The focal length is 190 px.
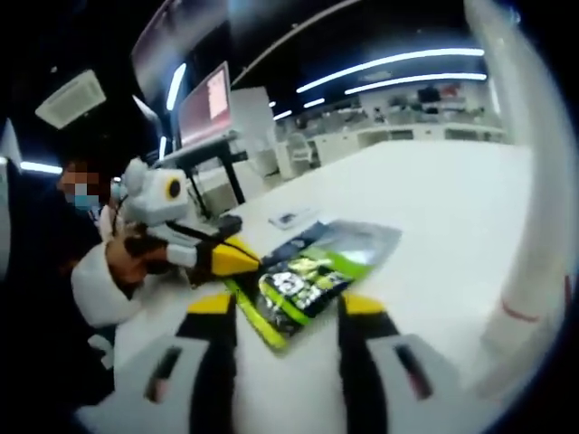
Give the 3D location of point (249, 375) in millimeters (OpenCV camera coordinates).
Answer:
(-26, 109, 91)

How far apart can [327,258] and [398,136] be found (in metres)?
2.78

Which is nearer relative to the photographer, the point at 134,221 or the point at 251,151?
the point at 134,221

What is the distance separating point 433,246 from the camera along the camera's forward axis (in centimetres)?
14.7

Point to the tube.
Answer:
(535, 208)

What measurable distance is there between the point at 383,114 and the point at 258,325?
5.34 meters

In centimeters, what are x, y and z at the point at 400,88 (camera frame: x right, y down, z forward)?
(283.9, -320.4, 336.7)

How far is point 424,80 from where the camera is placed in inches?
110.71

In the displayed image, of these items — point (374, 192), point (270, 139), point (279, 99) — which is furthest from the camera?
point (279, 99)

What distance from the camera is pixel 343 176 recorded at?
1.492 ft

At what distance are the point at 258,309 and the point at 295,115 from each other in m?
5.26

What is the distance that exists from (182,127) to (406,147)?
918 millimetres

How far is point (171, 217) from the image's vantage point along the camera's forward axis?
0.21 m

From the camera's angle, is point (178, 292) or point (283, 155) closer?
point (178, 292)

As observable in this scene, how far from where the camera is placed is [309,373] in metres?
0.09

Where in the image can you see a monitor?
(204, 105)

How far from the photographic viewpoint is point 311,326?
120mm

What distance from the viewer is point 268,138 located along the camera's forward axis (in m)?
4.10

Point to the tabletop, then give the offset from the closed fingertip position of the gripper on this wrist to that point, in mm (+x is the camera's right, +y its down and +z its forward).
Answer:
(434, 199), offset (209, -78, 94)

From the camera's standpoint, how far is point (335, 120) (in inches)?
170.48
